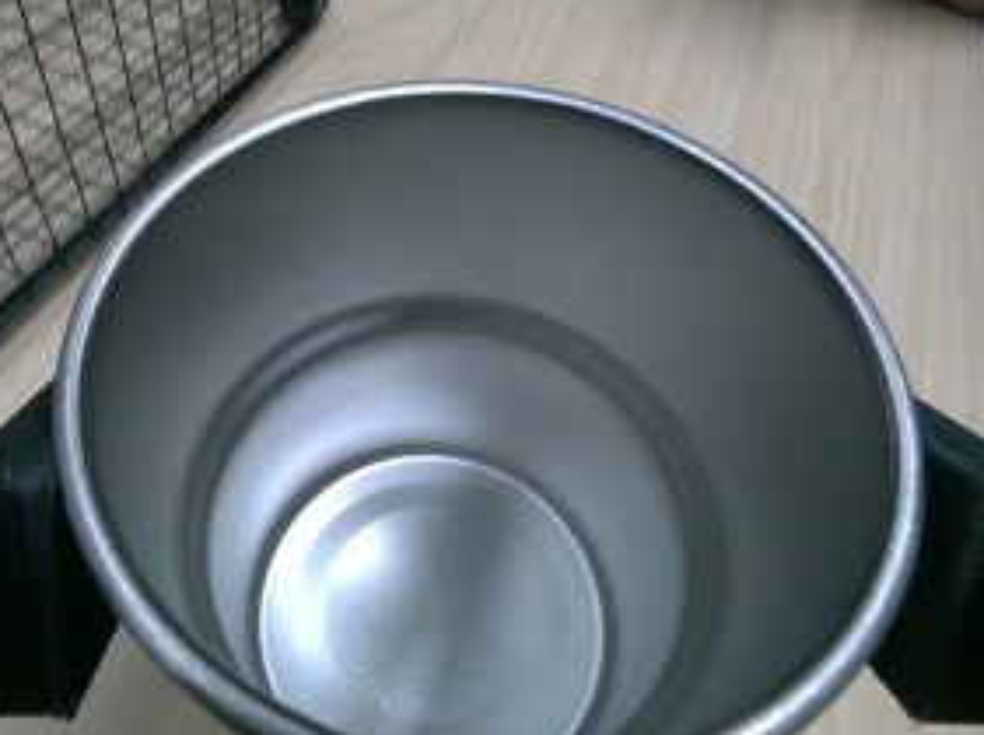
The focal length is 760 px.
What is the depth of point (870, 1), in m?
0.371
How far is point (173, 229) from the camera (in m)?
0.074
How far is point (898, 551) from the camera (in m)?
0.057
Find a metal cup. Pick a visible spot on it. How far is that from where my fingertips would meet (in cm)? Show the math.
Where the fingertips would meet: at (457, 369), depth: about 11.2 cm
Metal cup: at (488, 432), depth: about 11.2 cm
Ahead = object depth - fingertip depth = 11.2 - 11.2 = 0.0 cm
Right of the fingertips: about 0.5 cm
Down from the fingertips: about 0.9 cm
Straight-line distance = sqrt(ahead^2 + right^2 + down^2) = sqrt(0.0^2 + 0.5^2 + 0.9^2) = 1.0 cm
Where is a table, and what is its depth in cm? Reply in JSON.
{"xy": [702, 64], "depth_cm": 32.1}
